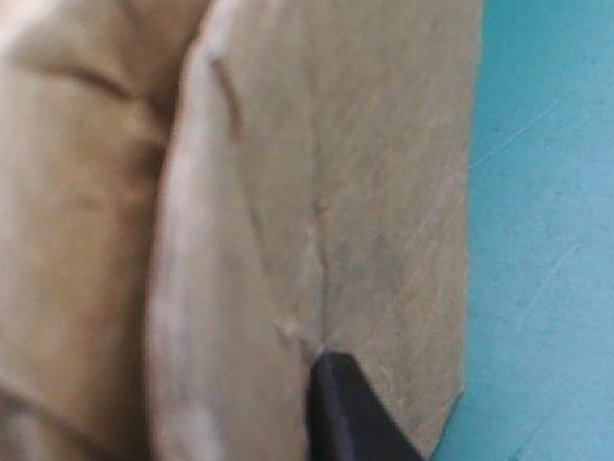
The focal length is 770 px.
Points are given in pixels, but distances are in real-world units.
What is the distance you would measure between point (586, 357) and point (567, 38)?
104mm

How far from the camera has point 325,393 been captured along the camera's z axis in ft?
0.341

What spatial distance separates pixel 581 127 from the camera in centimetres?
23.9

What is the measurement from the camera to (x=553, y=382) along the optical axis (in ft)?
0.699

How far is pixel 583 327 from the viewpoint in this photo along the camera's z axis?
21.7cm

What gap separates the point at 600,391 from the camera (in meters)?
0.209

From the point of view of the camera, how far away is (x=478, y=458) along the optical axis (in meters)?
0.210

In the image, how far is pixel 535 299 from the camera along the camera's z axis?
0.223 meters

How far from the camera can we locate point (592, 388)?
210 millimetres

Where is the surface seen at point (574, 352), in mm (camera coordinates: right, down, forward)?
(72, 33, 215)

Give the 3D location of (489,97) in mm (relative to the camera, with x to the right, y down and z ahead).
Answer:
(59, -43, 252)

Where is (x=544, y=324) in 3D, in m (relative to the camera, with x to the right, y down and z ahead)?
(0.066, 0.026, 0.220)

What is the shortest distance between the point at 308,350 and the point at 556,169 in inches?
5.93

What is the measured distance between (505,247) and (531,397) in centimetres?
4.4

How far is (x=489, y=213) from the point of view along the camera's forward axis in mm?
236

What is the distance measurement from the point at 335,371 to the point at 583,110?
0.539 feet
